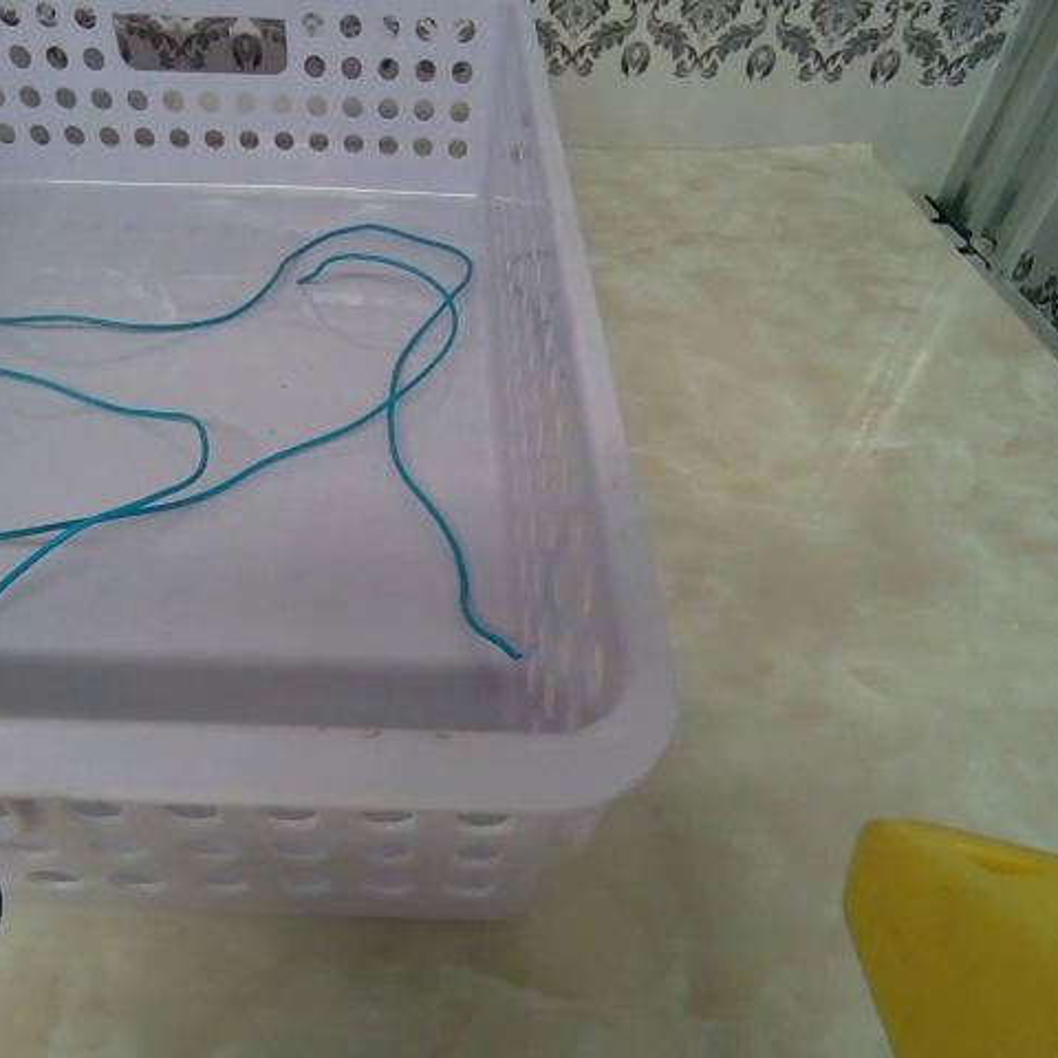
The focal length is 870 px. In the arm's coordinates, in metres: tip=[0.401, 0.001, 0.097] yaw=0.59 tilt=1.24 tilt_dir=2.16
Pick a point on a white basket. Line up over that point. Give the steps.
White basket: at (234, 704)
Where the gripper would land: below the image
Error right in the image: about -0.042 m
Error up in the image: about 0.075 m
Image right, in the arm's axes = (cos(yaw), sin(yaw)) = (cos(0.59), sin(0.59)) = (0.831, 0.556)
Image up, in the arm's axes = (-sin(yaw), cos(yaw)) = (-0.556, 0.831)
Move = error right * image right + error up * image up = -0.042 * (0.831, 0.556) + 0.075 * (-0.556, 0.831) = (-0.077, 0.039) m
Target = tip + move = (0.401, 0.001) + (-0.077, 0.039) = (0.324, 0.040) m
Length of the move = sqrt((-0.077)^2 + 0.039^2) = 0.086 m
Already lined up (within 0.02 m)? 0.086 >= 0.02, so no
